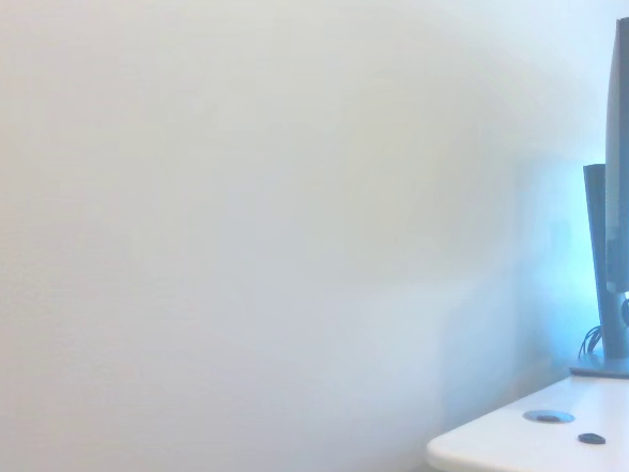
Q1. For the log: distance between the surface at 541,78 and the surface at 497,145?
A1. 0.203m.

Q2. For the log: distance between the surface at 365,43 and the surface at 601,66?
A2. 0.771m.

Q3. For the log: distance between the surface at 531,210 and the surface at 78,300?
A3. 0.804m.

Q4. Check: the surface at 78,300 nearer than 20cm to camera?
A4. No.

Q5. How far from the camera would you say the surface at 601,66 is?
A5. 1.335m.

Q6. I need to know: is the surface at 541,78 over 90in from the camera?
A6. No.

